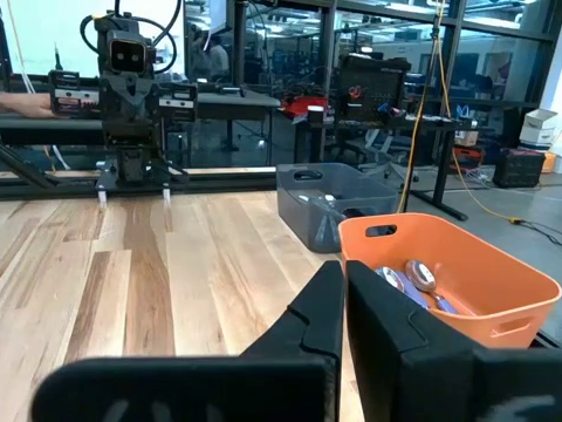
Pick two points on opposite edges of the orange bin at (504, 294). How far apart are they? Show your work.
Real span ≈ 21.2 cm
Edge pixels: (352, 218), (541, 325)
Span in pixels = √((541 - 352)² + (325 - 218)²) = 217 px
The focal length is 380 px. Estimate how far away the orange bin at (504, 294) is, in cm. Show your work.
Distance = focal length · real span / span in pixels = 380 · 21.2 / 217 = 37.1 cm
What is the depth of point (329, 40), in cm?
359.2
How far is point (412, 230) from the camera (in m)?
0.480
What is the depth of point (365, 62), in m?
2.313
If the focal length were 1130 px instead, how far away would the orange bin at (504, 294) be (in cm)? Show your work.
Distance = focal length · real span / span in pixels = 1130 · 21.2 / 217 = 110.4 cm
